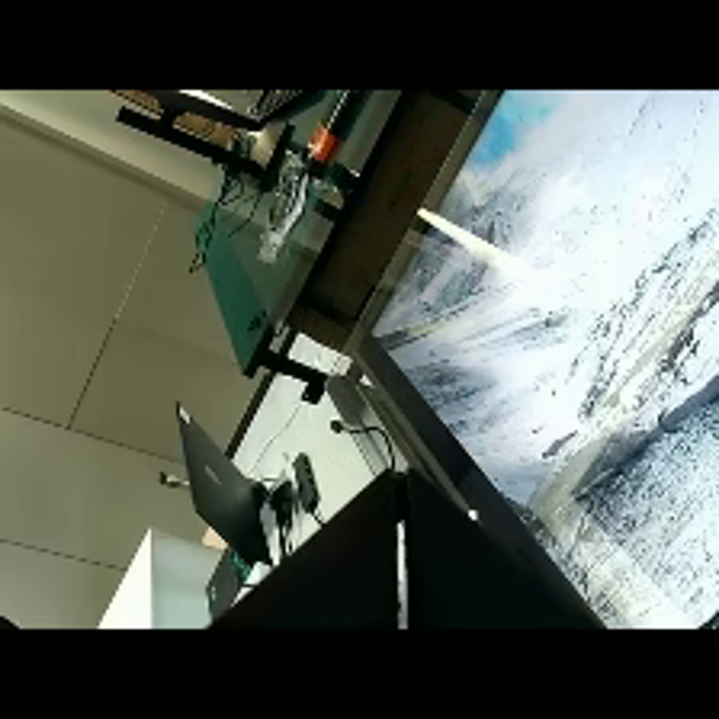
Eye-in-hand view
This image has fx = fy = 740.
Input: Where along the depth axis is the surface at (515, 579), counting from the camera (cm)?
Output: Roughly 11.4 cm.
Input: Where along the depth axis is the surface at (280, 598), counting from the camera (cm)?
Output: Roughly 10.6 cm.
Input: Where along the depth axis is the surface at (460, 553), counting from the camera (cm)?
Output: Roughly 12.1 cm.
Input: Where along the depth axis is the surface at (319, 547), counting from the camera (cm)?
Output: Roughly 12.3 cm.
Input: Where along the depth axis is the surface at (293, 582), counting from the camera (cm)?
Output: Roughly 11.0 cm.
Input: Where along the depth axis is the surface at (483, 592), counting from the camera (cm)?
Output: Roughly 10.8 cm.
